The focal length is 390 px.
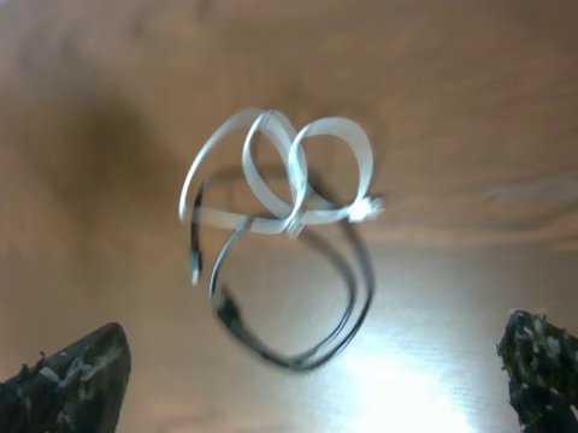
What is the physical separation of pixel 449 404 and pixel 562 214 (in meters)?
0.179

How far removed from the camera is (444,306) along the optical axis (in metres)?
0.316

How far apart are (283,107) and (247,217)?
0.111m

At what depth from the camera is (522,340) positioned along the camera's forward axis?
0.287ft

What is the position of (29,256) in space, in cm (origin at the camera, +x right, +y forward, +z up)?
(-35.2, 54.2, -5.5)

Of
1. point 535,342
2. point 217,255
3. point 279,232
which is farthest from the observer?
point 217,255

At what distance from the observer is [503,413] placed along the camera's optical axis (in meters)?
0.305

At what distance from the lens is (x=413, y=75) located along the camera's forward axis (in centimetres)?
30.8

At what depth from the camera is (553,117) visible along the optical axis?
0.888 feet

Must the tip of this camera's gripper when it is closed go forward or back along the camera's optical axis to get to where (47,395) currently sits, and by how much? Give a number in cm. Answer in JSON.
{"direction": "back", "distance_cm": 2.5}

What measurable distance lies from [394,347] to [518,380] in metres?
0.264

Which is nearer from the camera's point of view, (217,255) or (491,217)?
(491,217)

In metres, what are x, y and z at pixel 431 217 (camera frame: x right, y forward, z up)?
(0.117, 0.314, 0.000)

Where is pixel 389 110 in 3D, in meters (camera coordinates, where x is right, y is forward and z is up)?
(0.084, 0.320, 0.088)

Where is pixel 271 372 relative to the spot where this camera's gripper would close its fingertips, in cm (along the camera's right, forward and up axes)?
(-2.1, 30.0, -12.3)

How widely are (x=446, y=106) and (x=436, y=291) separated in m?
0.150

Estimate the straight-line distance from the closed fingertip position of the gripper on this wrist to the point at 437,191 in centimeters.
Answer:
25.0

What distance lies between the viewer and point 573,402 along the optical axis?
71 millimetres

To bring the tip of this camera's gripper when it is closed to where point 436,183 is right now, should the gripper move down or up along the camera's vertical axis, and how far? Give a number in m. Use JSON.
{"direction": "up", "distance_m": 0.061}

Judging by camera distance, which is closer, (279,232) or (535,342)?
(535,342)

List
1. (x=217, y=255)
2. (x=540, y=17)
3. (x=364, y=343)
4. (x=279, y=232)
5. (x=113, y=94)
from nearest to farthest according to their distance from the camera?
(x=540, y=17), (x=364, y=343), (x=279, y=232), (x=217, y=255), (x=113, y=94)

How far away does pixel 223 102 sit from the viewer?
387 mm

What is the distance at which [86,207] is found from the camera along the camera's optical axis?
48.5cm

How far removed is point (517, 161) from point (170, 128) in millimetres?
329

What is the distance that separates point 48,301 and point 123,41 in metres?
0.352

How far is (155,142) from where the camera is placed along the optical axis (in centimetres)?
42.8
